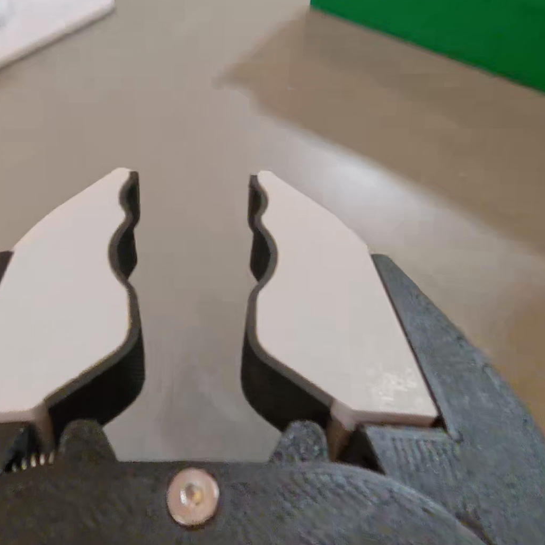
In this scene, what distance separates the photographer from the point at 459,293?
23.5cm

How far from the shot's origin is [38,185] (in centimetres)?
22.6

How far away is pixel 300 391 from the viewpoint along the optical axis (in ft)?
0.235

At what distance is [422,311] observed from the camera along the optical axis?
3.41 inches

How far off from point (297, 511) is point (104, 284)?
0.051 m

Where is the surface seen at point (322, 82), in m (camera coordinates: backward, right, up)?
(-0.304, 0.034, 0.141)

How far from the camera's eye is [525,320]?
234mm

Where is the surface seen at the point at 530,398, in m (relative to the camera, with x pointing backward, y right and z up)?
(-0.215, 0.105, -0.049)

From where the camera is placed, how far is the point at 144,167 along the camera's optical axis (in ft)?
0.800

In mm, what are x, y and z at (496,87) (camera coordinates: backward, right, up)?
(-325, 159, 139)

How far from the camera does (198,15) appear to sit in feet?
1.080

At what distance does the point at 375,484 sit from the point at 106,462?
0.110ft

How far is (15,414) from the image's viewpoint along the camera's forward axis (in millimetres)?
61

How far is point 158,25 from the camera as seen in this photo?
1.039 feet
